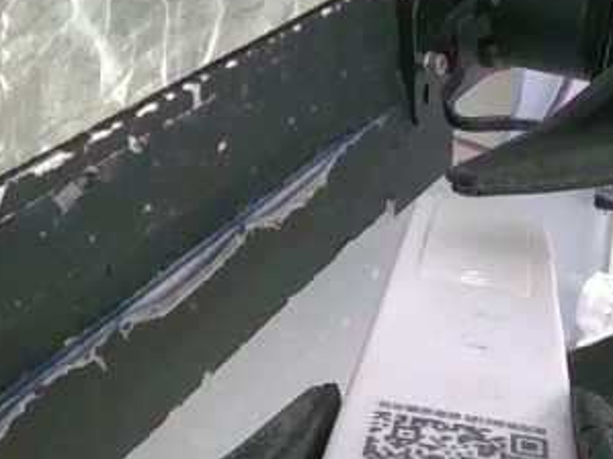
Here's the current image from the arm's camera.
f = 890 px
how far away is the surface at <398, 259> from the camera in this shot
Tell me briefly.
7.2 in from the camera.
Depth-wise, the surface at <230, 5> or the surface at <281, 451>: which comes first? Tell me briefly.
The surface at <281, 451> is the nearer one.
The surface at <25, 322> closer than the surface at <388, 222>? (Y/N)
Y
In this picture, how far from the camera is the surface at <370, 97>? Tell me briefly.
Close to 16.7 in.
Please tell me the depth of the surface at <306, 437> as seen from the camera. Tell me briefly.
Roughly 4.7 in.
